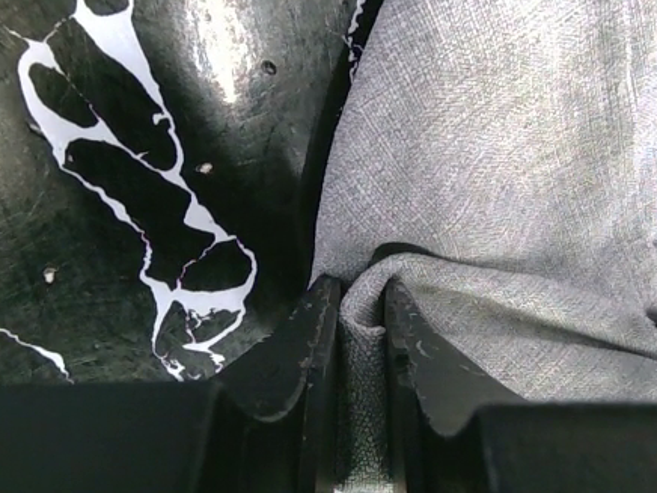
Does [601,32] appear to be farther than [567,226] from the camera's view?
No

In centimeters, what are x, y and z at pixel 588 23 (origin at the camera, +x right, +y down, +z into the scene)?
(6.4, -5.5, 13.7)

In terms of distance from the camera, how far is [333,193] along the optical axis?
0.14 m

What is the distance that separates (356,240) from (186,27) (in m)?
0.06

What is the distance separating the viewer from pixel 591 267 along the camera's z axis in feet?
0.58

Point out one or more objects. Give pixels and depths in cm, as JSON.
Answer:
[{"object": "napkin", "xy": [568, 77], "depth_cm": 14.3}, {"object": "desk", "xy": [116, 47], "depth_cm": 11.5}]

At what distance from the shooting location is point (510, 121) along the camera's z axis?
0.470ft

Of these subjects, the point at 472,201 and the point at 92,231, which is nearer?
the point at 92,231

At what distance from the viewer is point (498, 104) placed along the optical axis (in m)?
0.14

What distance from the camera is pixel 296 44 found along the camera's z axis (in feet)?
0.41

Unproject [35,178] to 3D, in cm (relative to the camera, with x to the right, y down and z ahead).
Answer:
(-5.8, -1.4, 11.9)

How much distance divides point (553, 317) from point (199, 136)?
0.349 ft

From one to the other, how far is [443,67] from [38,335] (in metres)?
0.11

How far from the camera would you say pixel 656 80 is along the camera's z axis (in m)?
0.15

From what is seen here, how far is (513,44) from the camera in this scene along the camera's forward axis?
13.3 centimetres

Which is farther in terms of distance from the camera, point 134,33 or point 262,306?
point 262,306

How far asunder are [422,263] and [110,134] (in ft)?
0.25

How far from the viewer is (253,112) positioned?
0.13 m
